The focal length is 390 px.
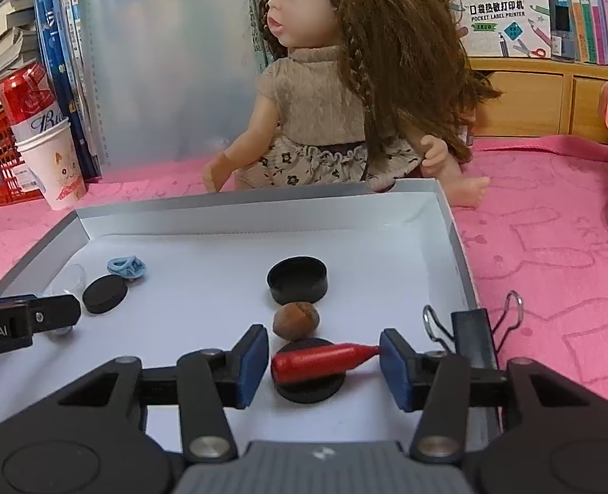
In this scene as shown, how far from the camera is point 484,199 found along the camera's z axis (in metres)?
0.277

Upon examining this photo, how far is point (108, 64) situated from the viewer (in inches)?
15.47

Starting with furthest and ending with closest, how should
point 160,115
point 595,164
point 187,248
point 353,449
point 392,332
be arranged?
point 160,115 > point 595,164 > point 187,248 > point 392,332 > point 353,449

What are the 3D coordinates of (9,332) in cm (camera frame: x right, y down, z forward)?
(-12.8, 3.7, 13.1)

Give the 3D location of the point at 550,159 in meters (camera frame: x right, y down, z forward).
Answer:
(0.238, -0.084, 0.318)

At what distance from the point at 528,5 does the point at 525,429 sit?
395 millimetres

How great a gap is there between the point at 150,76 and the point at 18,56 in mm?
200

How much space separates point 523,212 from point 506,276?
0.256 feet

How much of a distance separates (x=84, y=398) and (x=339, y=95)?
0.266m

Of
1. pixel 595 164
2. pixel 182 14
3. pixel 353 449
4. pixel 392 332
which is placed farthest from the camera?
pixel 182 14

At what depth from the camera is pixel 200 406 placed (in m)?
0.070

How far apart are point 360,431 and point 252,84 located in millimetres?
340

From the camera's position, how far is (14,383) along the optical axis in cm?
18.5

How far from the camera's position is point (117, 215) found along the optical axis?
11.75 inches

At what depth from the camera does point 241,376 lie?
3.79 inches

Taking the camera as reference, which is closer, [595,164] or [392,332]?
[392,332]

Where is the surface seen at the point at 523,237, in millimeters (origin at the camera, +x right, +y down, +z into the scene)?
(145, -6, 231)

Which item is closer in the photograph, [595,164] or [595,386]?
[595,386]

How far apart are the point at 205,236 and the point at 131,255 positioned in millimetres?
62

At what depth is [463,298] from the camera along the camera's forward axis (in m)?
0.165

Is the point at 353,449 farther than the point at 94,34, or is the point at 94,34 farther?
the point at 94,34

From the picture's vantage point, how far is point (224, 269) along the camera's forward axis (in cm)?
24.9

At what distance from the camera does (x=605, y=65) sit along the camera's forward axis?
29.9cm
